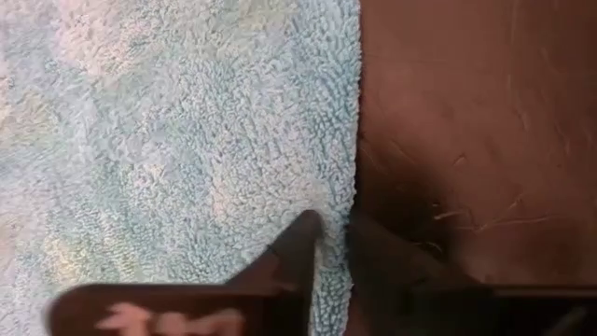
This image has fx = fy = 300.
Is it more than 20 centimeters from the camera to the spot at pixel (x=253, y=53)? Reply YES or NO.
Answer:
NO
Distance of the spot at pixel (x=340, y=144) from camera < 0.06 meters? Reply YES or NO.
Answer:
NO
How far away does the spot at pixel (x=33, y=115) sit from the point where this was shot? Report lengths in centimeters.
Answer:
15.3 centimeters
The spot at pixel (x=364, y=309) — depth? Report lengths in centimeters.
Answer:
8.0 centimeters
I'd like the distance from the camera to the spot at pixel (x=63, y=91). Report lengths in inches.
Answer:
5.8 inches
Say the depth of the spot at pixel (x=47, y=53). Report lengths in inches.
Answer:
5.9 inches
